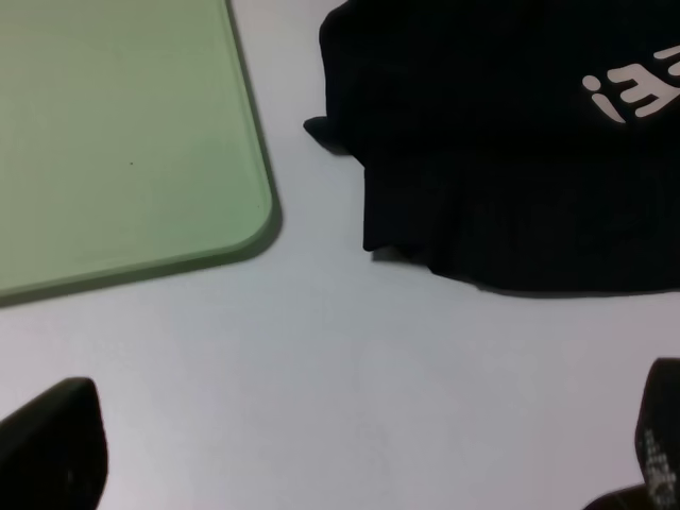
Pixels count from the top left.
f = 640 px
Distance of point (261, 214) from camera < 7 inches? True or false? False.
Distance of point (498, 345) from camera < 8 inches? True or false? False.
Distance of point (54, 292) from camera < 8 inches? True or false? False.
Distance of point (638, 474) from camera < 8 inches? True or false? False.
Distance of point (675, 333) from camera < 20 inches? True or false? True.
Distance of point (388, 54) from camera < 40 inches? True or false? True.
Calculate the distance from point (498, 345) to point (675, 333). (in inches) 4.0 inches.
